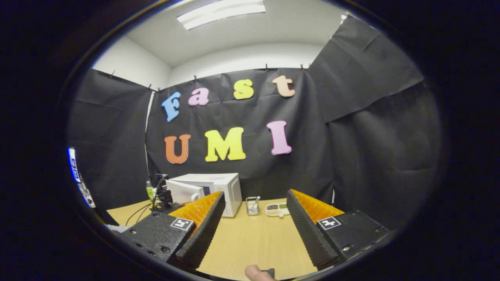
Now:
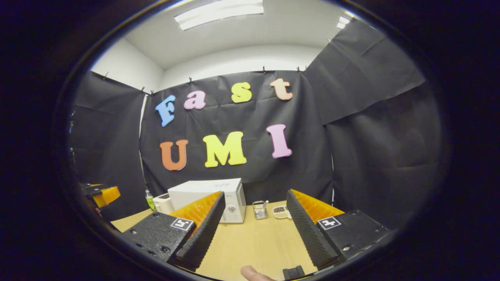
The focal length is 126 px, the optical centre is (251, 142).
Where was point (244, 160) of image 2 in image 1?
[243, 156]
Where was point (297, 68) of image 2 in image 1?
[301, 66]
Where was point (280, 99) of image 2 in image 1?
[282, 96]
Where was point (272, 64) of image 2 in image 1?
[275, 62]
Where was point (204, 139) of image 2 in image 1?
[206, 134]
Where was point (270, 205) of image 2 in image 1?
[264, 202]
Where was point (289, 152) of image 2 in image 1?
[289, 149]
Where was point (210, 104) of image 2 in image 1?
[213, 100]
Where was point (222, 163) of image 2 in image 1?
[222, 158]
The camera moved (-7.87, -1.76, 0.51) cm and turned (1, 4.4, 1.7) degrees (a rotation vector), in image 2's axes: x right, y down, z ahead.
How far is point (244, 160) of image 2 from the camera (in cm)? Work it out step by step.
Same point in image 1: (243, 156)
Lens distortion: small
With the camera's turn undone = (243, 156) rotated by (-1, -4.4, -1.7) degrees = (234, 159)
Parallax in x = 234 - 244 = -10 px
Pixels from centre = 234 - 251 = -17 px
Depth = (focal length * move right - pixels from centre * move ahead) / parallax = (126 * (-7.87) - (-17) * 0.51) / (-10) = (-991.62 - (-8.67)) / (-10) = -982.95 / (-10) = 98.3 cm
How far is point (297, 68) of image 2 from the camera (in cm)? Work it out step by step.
Same point in image 1: (301, 66)
Lens distortion: too large to triangulate
Depth ~ 111.2 cm
